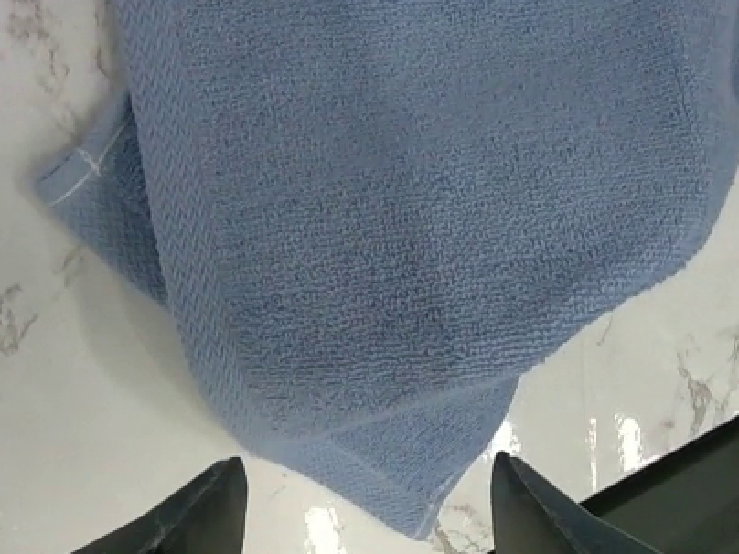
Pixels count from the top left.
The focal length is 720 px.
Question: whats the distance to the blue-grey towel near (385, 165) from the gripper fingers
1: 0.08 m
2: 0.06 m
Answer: 1

